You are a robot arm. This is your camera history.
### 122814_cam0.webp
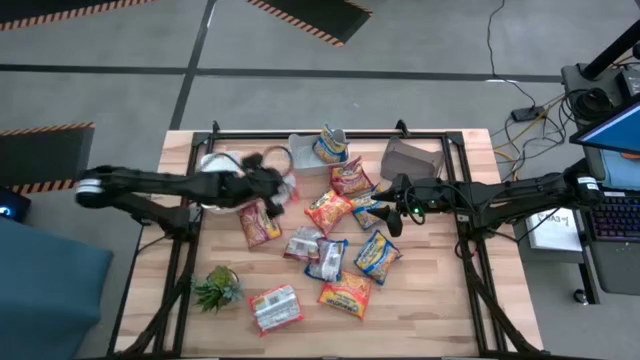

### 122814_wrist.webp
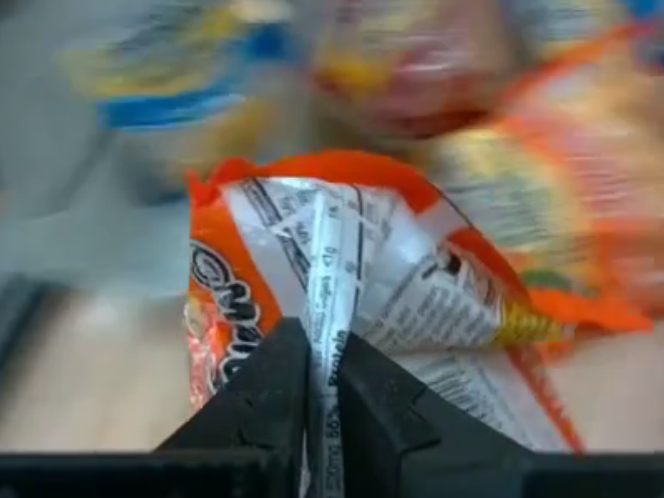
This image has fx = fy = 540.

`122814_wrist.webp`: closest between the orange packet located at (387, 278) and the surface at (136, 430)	the orange packet located at (387, 278)
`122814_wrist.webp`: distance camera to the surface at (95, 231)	31.5 cm
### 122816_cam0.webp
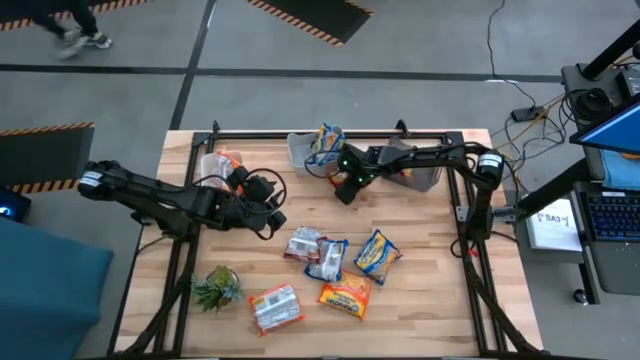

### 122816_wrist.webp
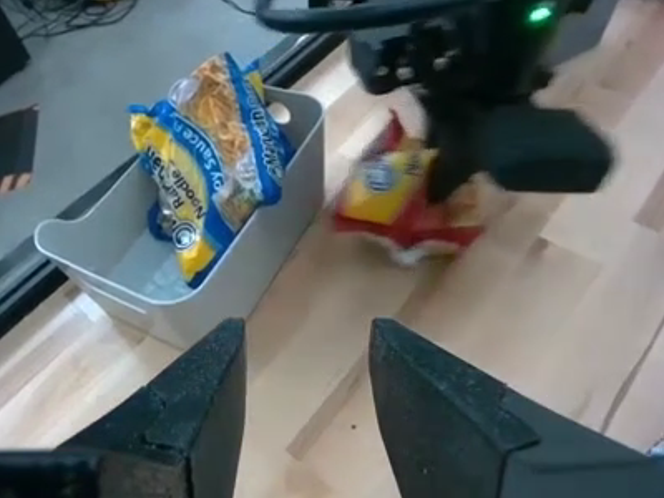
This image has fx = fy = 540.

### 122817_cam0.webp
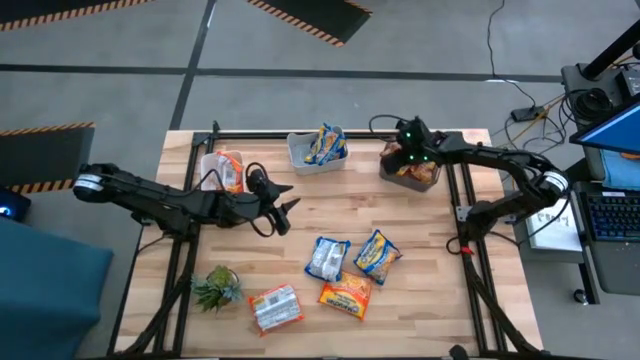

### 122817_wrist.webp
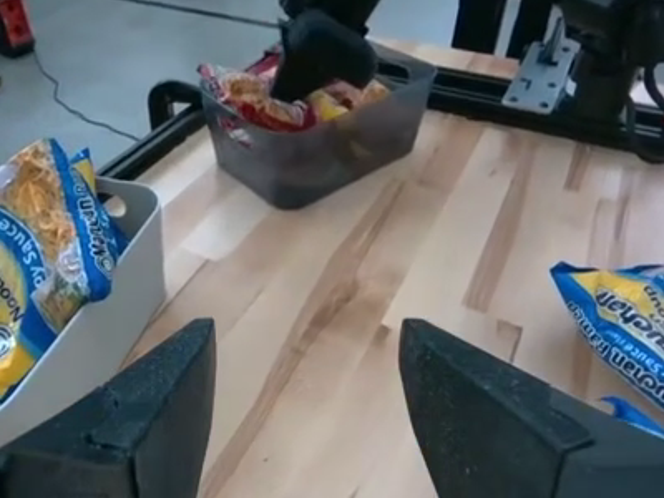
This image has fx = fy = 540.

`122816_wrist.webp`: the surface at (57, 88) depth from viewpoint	232.7 cm
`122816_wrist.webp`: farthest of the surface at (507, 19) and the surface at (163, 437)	the surface at (507, 19)
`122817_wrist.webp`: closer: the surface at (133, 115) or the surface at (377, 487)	the surface at (377, 487)
